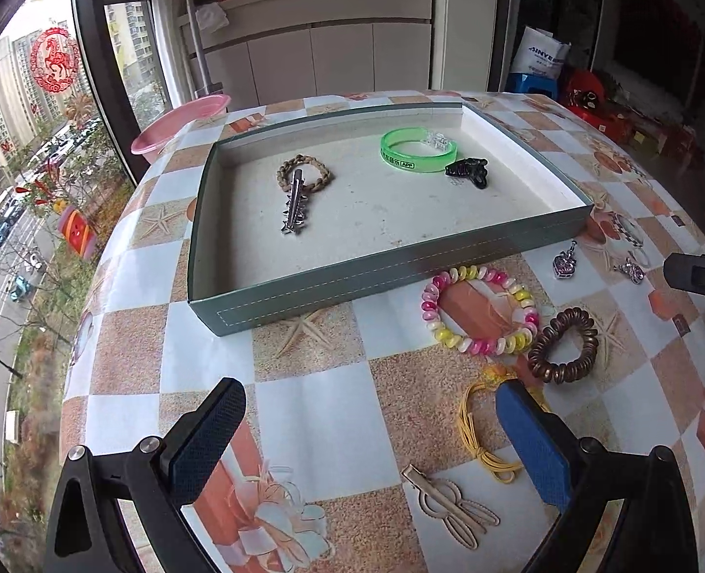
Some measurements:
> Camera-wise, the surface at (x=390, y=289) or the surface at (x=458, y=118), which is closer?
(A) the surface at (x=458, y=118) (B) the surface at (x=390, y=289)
B
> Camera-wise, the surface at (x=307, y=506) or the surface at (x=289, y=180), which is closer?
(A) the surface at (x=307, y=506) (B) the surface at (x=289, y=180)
A
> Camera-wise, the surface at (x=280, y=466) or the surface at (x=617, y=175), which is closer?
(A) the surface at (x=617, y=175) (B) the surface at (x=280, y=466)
B
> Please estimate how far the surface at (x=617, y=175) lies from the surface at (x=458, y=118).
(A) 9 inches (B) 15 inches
A
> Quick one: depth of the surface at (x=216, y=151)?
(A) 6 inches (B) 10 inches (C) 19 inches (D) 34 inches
B
